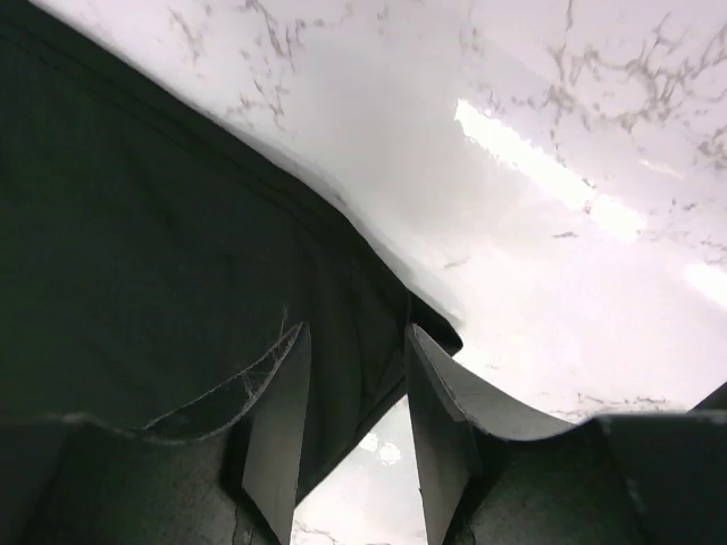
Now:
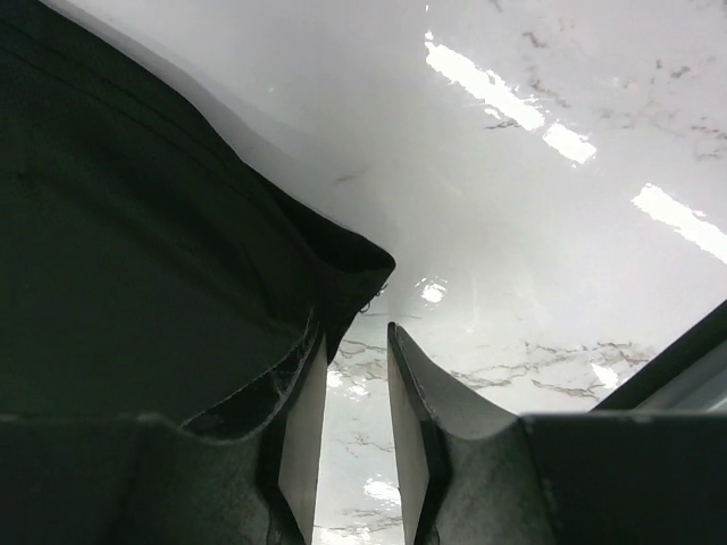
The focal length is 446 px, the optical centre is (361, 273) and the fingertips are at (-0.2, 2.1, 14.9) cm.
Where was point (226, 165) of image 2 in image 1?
[356, 251]
